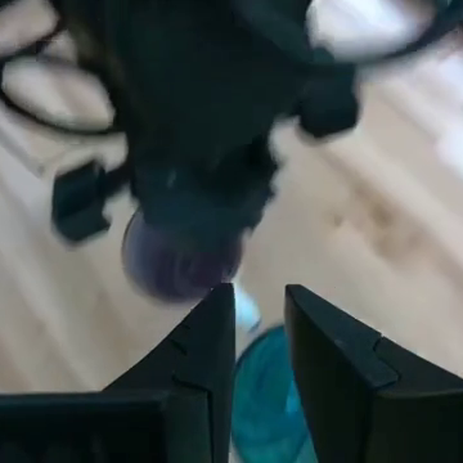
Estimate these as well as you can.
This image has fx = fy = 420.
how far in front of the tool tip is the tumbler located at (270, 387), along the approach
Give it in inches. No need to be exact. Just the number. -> 8
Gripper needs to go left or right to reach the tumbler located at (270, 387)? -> right
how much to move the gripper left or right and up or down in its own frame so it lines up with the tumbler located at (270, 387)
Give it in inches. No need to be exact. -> right 1; down 8
